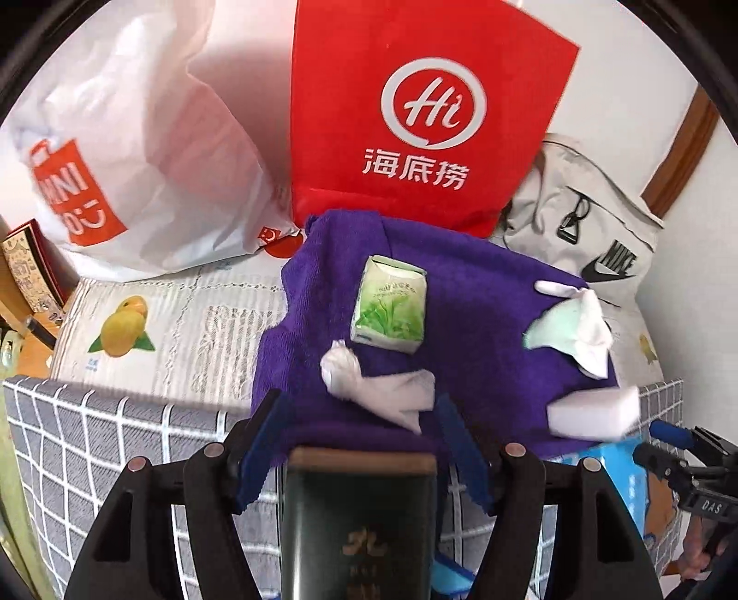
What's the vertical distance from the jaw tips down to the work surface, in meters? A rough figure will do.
0.08
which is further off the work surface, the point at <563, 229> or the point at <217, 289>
point at <563, 229>
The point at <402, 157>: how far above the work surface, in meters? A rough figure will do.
0.10
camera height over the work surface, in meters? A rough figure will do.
0.21
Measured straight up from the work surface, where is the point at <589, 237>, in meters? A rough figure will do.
0.09
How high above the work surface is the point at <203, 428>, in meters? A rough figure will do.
0.02
